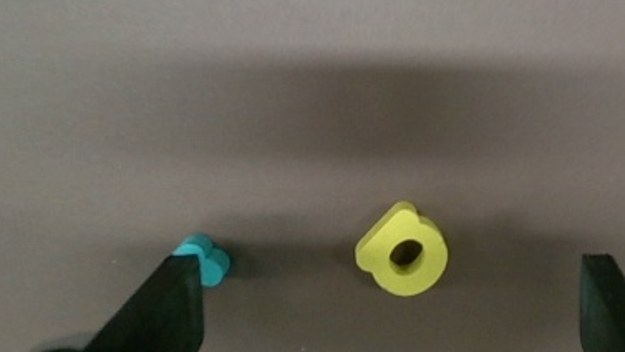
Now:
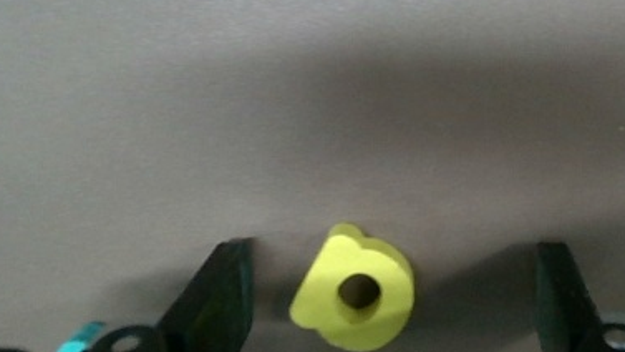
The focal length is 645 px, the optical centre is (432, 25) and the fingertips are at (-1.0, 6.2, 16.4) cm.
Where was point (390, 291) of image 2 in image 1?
[431, 255]
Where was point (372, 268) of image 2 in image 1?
[421, 237]
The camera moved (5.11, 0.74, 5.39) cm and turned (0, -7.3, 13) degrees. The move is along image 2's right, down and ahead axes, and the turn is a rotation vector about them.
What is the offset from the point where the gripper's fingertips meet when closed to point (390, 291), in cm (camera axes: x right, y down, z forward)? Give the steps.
Match in image 1: (431, 255)
Lens distortion: small
Without the rotation = (431, 255) rotated by (0, 7.3, -13) degrees = (566, 243)
Shift in x = 566 - 390 = 176 px
Pixels from centre = 566 - 432 = 134 px
Depth = (focal length · move right - pixels from centre · move ahead) / shift = (645 · 5.11 - 134 · 5.39) / 176 = (3295.95 - 722.26) / 176 = 2573.69 / 176 = 14.6 cm
Right of the camera = (x - centre x) · depth / focal length = (390 - 432) · 14.6 / 645 = -1.0 cm
Down from the camera = (y - centre y) · depth / focal length = (291 - 25) · 14.6 / 645 = 6.0 cm
Offset = (right, down, depth) - fingertips = (-1.0, 6.0, 14.6) - (-1.0, 6.2, 16.4) = (0.0, -0.2, -1.8) cm
Between the fingers? yes
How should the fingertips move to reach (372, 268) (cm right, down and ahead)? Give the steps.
Match in image 1: (421, 237)
Lens distortion: small
Without the rotation = (421, 237) rotated by (0, 7.3, -13) degrees = (551, 227)
Shift in x = 551 - 372 = 179 px
Pixels from centre = 551 - 432 = 119 px
Depth = (focal length · move right - pixels from centre · move ahead) / shift = (645 · 5.11 - 119 · 5.39) / 179 = (3295.95 - 641.41) / 179 = 2654.54 / 179 = 14.8 cm
Right of the camera = (x - centre x) · depth / focal length = (372 - 432) · 14.8 / 645 = -1.4 cm
Down from the camera = (y - centre y) · depth / focal length = (268 - 25) · 14.8 / 645 = 5.6 cm
Offset = (right, down, depth) - fingertips = (-1.4, 5.6, 14.8) - (-1.0, 6.2, 16.4) = (-0.4, -0.6, -1.6) cm
Between the fingers? yes
